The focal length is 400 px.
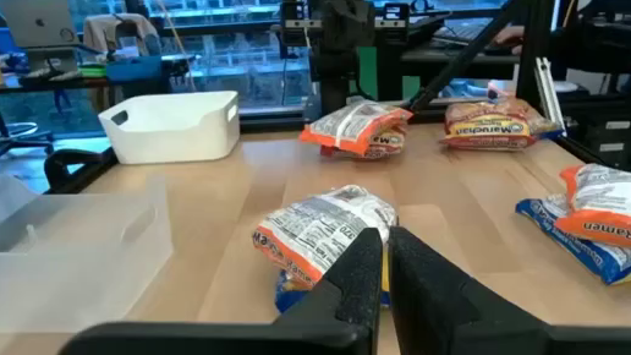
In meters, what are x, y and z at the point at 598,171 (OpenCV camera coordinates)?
(0.281, -0.005, 0.370)

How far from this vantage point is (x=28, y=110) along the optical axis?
348.2 centimetres

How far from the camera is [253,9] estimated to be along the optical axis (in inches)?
135.30

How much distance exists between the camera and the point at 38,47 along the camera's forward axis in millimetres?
2062

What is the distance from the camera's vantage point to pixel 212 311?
33.9cm

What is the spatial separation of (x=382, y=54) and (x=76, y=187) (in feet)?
2.812

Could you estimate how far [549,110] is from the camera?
0.650 metres

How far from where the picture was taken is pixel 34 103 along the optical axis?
3458mm

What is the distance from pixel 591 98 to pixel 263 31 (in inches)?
122.27

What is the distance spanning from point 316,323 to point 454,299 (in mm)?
24

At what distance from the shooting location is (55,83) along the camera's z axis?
6.353 ft

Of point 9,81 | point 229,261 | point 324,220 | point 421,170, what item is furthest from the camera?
point 9,81

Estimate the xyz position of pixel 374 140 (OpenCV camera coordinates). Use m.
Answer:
(0.089, -0.055, 0.582)

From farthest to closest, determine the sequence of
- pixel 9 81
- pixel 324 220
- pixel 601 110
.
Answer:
pixel 9 81 > pixel 601 110 > pixel 324 220

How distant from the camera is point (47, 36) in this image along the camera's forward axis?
2041mm

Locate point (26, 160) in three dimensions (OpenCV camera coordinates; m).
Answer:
(-2.254, -0.131, 3.243)

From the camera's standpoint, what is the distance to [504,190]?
482 millimetres

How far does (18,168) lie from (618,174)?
3.731m

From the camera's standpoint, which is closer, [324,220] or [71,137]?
[324,220]

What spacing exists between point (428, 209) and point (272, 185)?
0.707 feet

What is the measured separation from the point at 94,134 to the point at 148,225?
3.651m

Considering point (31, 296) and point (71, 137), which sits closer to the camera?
point (31, 296)
